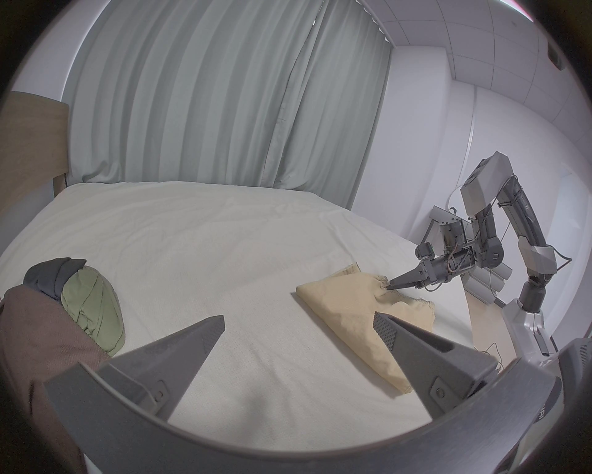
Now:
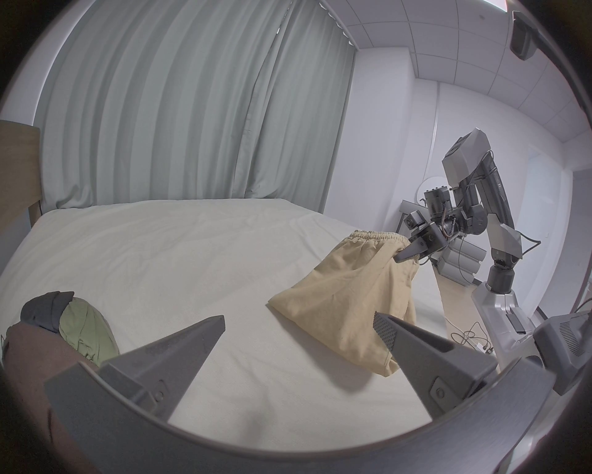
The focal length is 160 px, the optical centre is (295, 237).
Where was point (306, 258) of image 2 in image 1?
[337, 252]
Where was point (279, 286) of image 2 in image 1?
[308, 278]
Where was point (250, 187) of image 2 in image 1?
[279, 177]
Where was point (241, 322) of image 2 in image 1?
[266, 312]
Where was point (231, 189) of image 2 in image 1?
[260, 178]
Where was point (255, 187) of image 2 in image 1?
[284, 178]
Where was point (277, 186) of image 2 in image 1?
[307, 178]
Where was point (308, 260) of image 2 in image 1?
[339, 254]
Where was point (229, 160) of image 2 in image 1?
[261, 149]
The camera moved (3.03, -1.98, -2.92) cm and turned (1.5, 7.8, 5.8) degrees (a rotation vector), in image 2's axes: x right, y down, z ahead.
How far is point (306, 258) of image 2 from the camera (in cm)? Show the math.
Match in image 1: (337, 252)
Lens distortion: small
Without the rotation = (337, 252) rotated by (-1.5, -7.8, -5.8) degrees = (316, 253)
Parallax in x = 316 - 306 = 10 px
Pixels from centre = 316 - 295 = 21 px
Depth = (focal length * move right - pixels from centre * move ahead) / parallax = (160 * 3.03 - 21 * (-2.92)) / 10 = (484.8 - (-61.32)) / 10 = 546.12 / 10 = 54.6 cm
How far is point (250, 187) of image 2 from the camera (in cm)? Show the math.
Match in image 1: (279, 177)
Lens distortion: small
Without the rotation = (279, 177) rotated by (-1.5, -7.8, -5.8) degrees = (251, 183)
Parallax in y = 183 - 187 = -4 px, too small to triangulate
Depth by eye: about 137.6 cm
